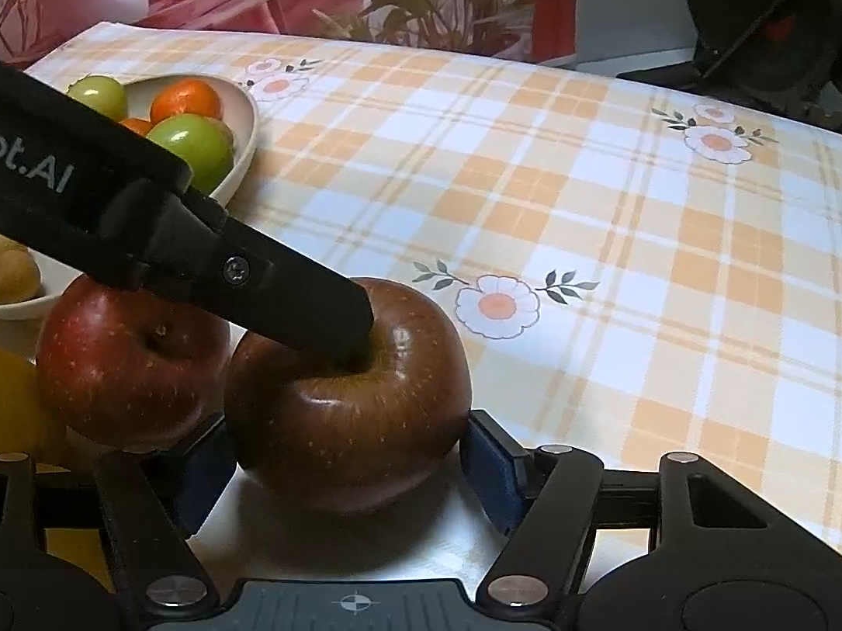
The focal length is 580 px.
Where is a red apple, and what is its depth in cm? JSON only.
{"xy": [131, 368], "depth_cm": 15.9}
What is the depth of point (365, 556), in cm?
15.3
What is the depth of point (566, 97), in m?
0.302
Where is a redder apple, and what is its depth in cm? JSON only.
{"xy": [342, 442], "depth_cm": 11.3}
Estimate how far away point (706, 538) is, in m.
0.058
